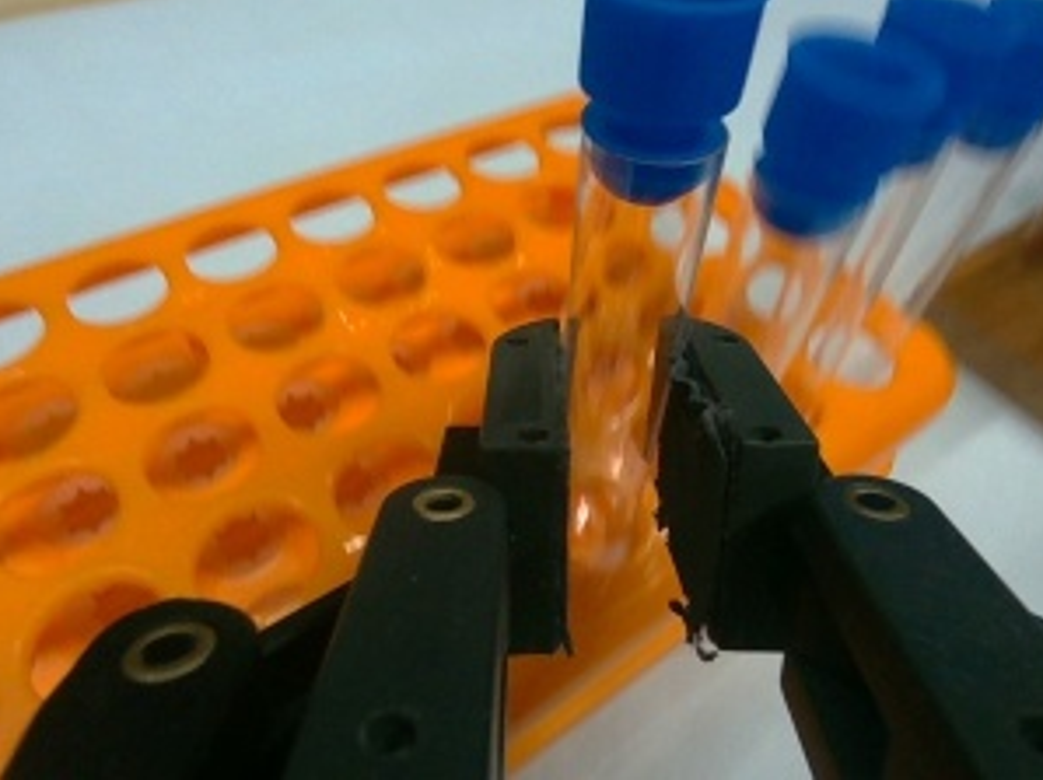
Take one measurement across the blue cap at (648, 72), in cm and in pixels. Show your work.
Physical span ~ 1.2 cm
Opposite edges: (582, 68), (743, 78)
Apparent span = sqrt((743 - 582)**2 + (78 - 68)**2) = 161 px
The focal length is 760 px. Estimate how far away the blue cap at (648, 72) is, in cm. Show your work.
Depth = focal length * physical span / apparent span = 760 * 1.2 / 161 = 5.7 cm
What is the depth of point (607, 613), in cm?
9.8
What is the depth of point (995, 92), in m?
0.102
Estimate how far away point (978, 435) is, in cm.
20.1
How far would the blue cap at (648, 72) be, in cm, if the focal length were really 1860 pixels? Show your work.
Depth = focal length * physical span / apparent span = 1860 * 1.2 / 161 = 13.9 cm
